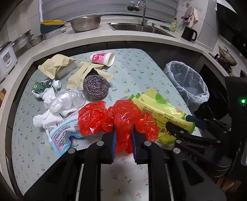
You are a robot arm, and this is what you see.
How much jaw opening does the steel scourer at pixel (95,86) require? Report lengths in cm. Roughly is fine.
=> 7 cm
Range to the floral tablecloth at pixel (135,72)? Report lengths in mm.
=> 345 mm
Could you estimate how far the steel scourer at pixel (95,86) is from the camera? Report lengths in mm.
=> 245 mm
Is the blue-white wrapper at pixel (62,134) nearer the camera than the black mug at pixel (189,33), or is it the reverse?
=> the blue-white wrapper
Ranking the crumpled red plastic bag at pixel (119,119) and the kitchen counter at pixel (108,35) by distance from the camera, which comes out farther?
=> the kitchen counter
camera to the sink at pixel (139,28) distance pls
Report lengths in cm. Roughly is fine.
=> 81 cm
